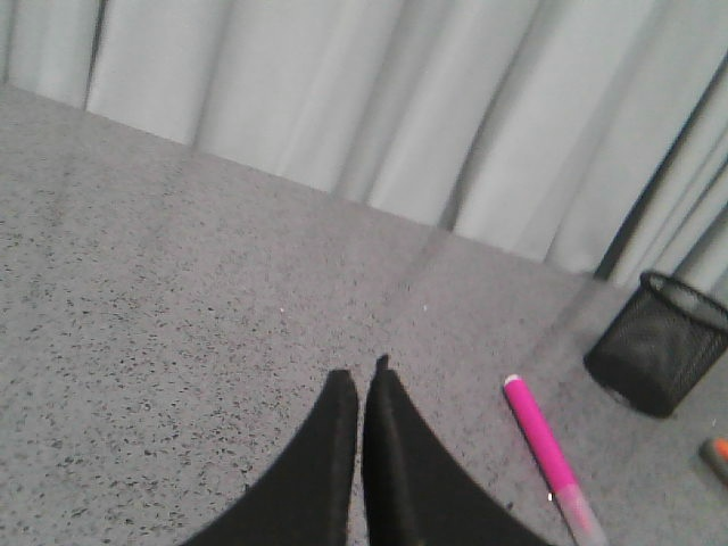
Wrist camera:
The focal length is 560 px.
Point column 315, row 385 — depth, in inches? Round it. 13 in
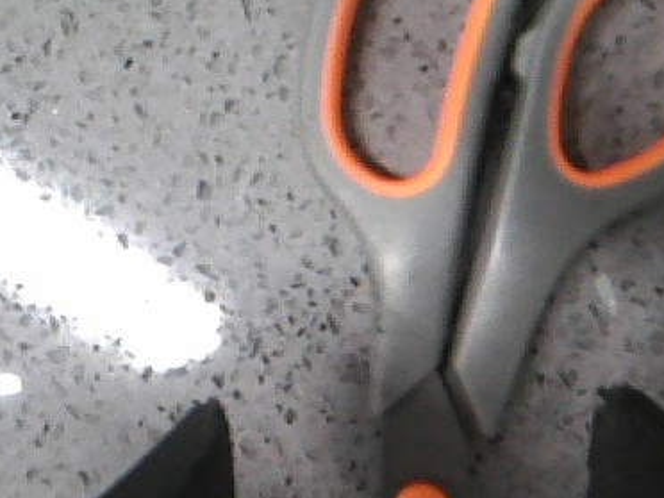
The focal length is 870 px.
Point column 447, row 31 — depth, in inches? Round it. 6 in
